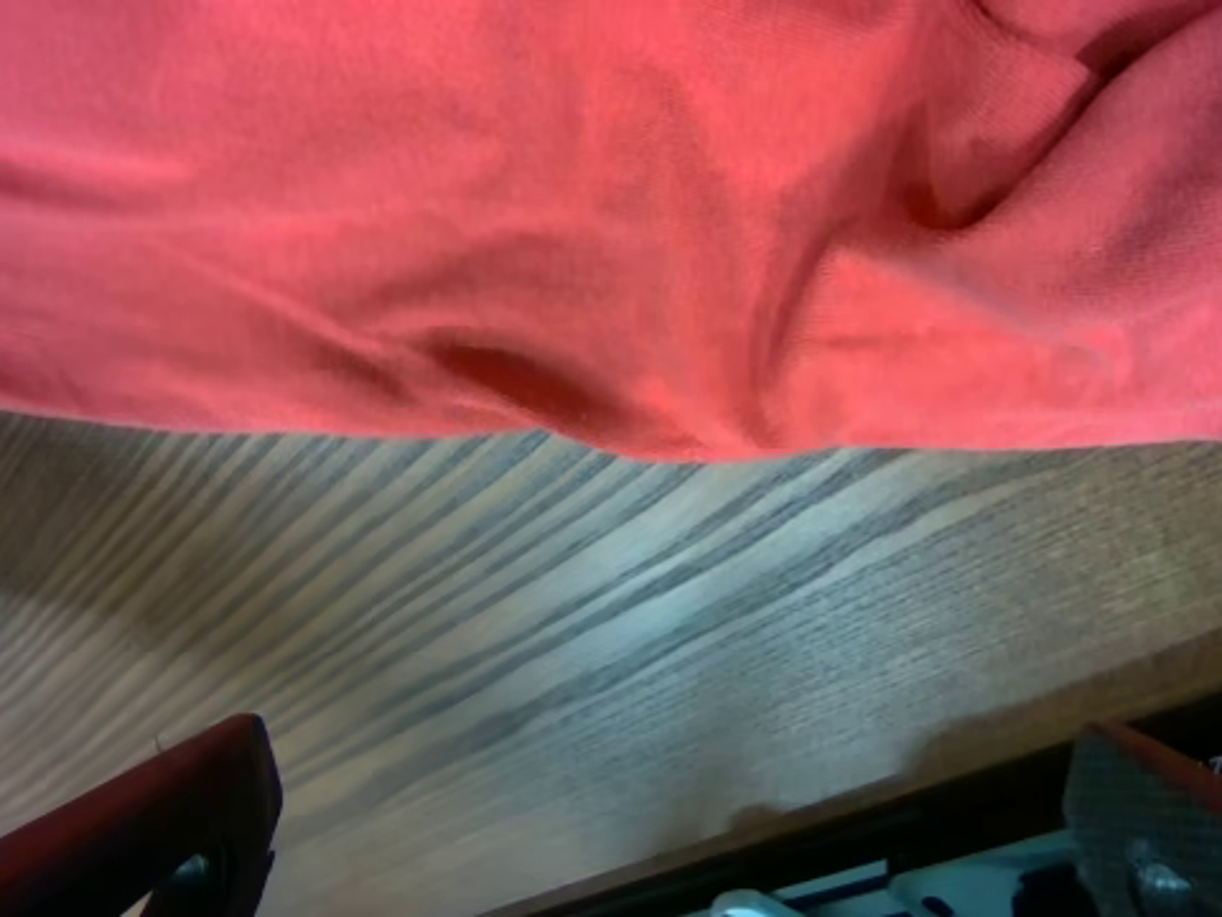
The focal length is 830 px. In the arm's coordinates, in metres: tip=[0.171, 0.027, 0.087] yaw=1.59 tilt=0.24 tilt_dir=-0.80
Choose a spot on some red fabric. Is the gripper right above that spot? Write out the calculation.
Red fabric: pixel (673, 227)
Going straight down, the gripper lands at: (773, 370)
Error right in the image ~ -0.021 m
Error up in the image ~ 0.027 m
Image right, in the arm's axes = (cos(yaw), sin(yaw)) = (cos(1.59), sin(1.59)) = (-0.019, 1.000)
Image up, in the arm's axes = (-sin(yaw), cos(yaw)) = (-1.000, -0.019)
Move = error right * image right + error up * image up = -0.021 * (-0.019, 1.000) + 0.027 * (-1.000, -0.019) = (-0.027, -0.022) m
Goal = tip + move = (0.171, 0.027) + (-0.027, -0.022) = (0.144, 0.005) m
Length of the move = sqrt((-0.027)**2 + (-0.022)**2) = 0.035 m
Lined up (within 0.02 m)? 0.035 >= 0.02, so no
